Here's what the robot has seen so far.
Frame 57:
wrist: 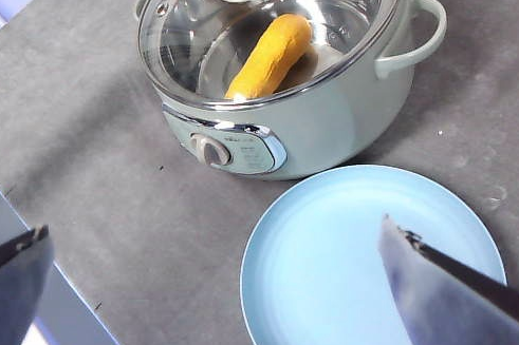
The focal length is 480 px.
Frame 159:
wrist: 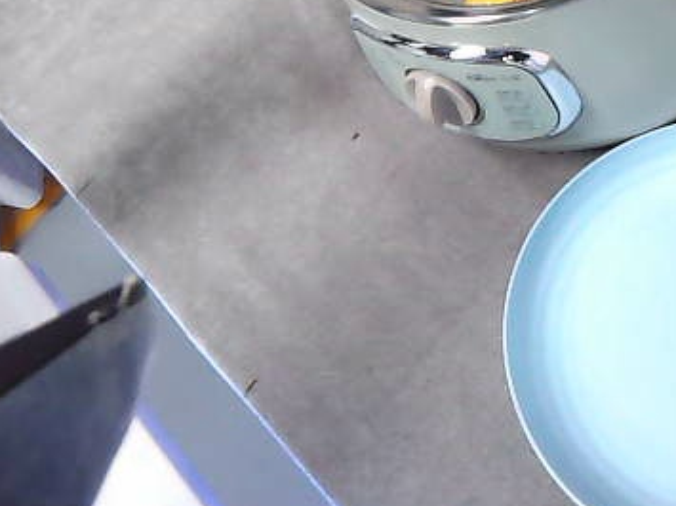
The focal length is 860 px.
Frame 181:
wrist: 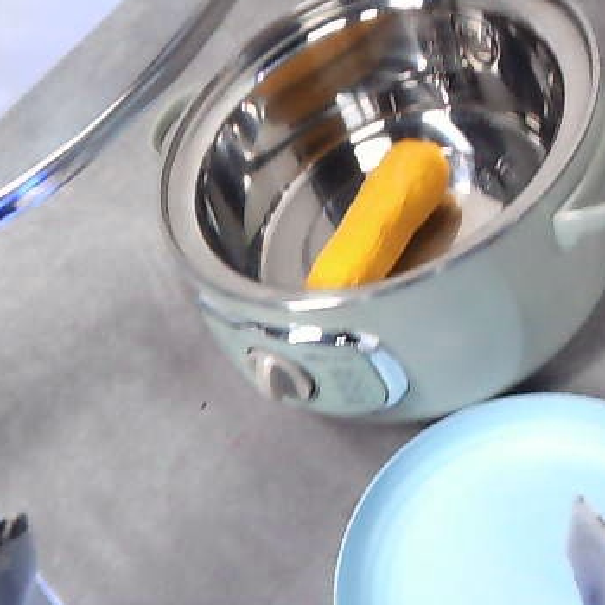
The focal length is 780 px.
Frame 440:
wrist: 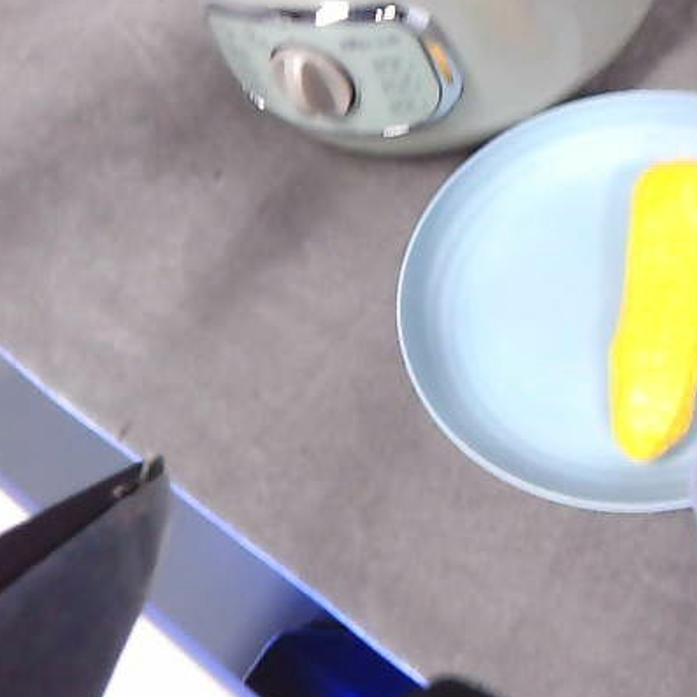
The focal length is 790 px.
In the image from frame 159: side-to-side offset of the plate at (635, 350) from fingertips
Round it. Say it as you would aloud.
eight centimetres right
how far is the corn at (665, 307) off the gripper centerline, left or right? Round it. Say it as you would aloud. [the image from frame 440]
nine centimetres right
